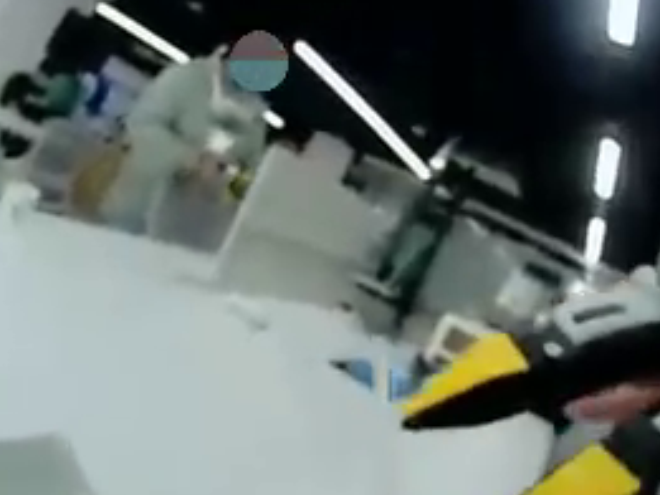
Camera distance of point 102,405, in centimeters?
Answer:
Depth: 52 cm.
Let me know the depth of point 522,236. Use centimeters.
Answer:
Point 522,236 sits about 535 cm away.
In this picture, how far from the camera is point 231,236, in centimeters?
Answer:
Close to 126 cm.
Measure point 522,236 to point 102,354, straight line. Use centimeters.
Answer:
Estimated: 524 cm.
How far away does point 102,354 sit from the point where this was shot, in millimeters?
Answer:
The depth is 638 mm.
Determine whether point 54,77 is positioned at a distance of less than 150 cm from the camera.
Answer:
No
